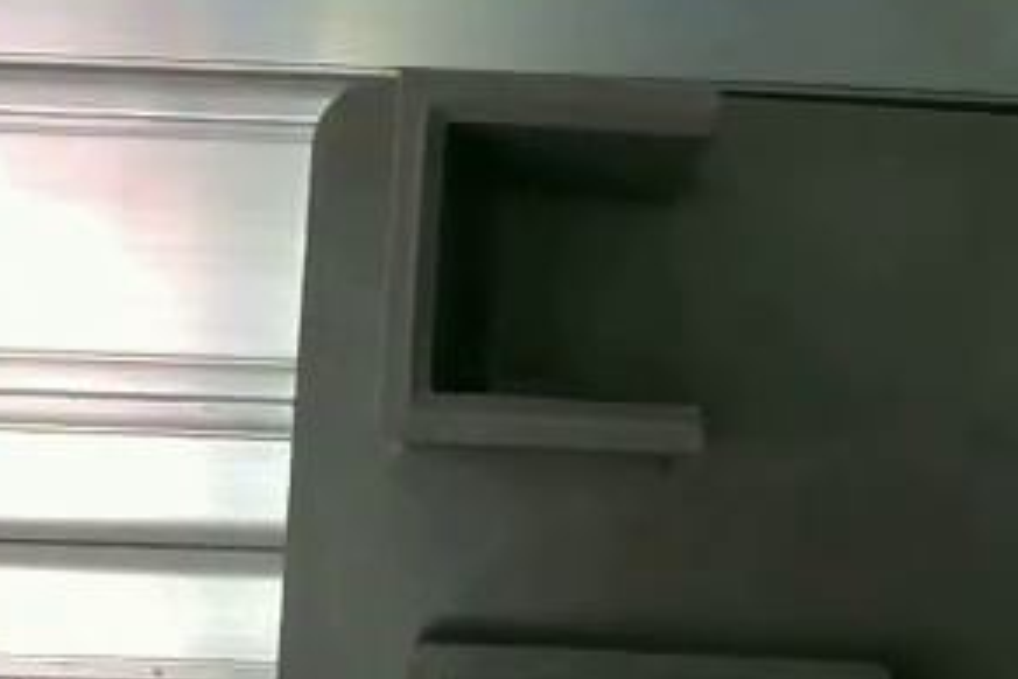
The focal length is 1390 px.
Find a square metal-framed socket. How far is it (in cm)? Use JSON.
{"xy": [536, 190], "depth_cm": 17.7}
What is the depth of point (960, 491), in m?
0.180
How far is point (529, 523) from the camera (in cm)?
17.8
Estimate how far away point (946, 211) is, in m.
0.182
